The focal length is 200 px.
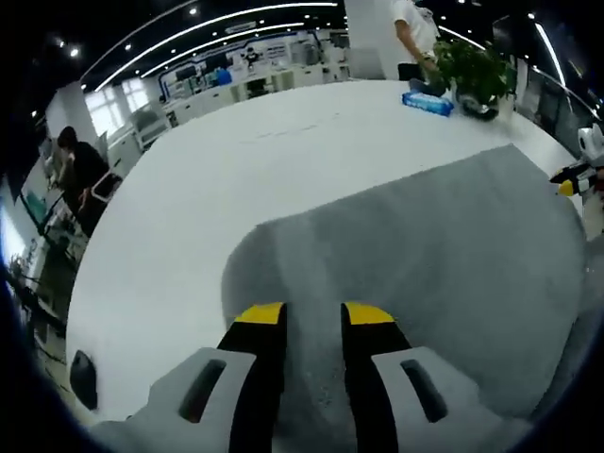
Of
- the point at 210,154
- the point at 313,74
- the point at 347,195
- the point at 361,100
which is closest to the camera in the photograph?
the point at 347,195

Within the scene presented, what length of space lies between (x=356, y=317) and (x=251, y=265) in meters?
0.12

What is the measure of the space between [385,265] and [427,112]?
543mm

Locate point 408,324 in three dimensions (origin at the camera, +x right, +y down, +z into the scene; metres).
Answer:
(0.076, 0.081, 0.127)

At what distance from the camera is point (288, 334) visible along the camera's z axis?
0.446 feet

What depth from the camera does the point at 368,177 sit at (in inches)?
10.09

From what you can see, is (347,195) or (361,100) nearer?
(347,195)

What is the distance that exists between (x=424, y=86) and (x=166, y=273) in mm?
838

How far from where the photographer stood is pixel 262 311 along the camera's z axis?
9.9cm

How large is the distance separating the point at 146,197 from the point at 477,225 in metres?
0.56

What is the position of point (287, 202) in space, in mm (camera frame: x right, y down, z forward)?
(-27, -21, 241)

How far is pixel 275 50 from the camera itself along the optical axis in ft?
12.98

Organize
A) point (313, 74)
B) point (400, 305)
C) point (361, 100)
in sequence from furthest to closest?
point (313, 74) > point (361, 100) > point (400, 305)

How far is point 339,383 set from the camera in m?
0.10

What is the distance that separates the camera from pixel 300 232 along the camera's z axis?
206 mm

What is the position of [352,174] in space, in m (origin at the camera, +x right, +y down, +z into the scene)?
(0.058, -0.063, 0.266)

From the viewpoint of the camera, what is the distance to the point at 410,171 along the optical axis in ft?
0.85

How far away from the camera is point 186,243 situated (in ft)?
0.71

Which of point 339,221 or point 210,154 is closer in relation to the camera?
point 339,221

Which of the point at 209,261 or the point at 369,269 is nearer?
the point at 369,269

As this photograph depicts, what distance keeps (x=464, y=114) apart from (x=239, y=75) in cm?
296.9

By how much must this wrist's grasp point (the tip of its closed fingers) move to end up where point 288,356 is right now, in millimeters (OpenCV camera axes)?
(-14, 51, -1)

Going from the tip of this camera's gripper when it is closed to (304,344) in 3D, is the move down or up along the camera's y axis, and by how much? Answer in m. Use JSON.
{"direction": "down", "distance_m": 0.043}

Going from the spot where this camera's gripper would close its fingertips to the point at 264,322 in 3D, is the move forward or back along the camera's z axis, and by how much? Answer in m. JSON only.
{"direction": "back", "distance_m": 0.035}

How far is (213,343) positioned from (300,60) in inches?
143.33

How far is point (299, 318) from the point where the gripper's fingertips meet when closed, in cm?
3.4

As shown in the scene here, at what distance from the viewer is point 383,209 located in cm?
21.3
